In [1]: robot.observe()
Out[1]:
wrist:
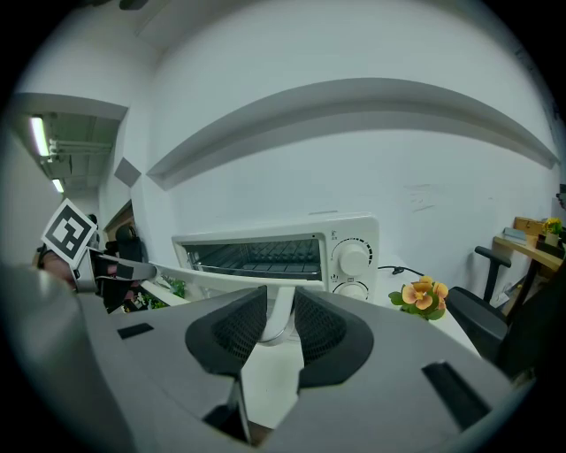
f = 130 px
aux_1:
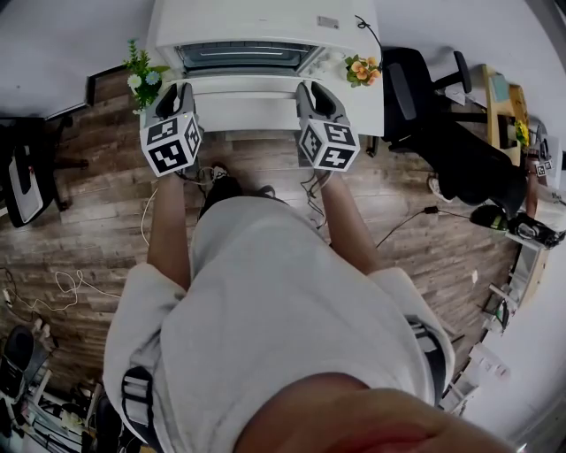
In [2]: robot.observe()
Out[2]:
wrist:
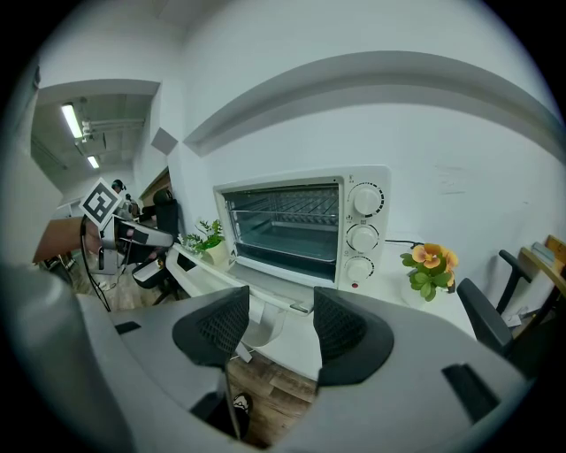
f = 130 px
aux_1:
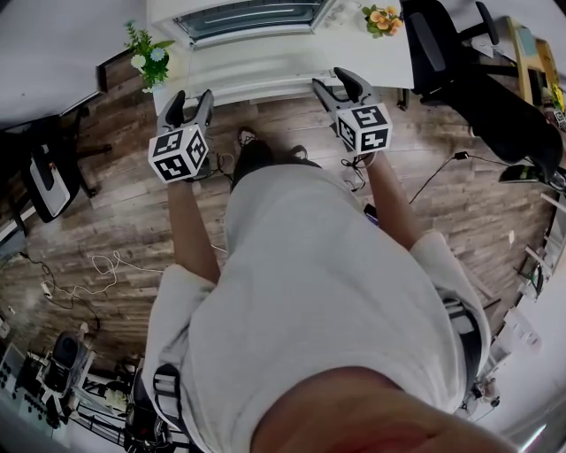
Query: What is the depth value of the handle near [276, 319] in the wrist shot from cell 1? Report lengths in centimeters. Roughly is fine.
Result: It's about 10 cm away.
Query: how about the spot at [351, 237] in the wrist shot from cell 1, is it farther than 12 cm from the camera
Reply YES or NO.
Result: YES.
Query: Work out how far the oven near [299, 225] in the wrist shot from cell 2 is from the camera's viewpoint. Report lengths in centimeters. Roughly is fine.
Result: Looks like 50 cm.
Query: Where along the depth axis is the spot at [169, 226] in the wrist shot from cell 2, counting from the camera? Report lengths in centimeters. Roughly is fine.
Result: 107 cm or so.
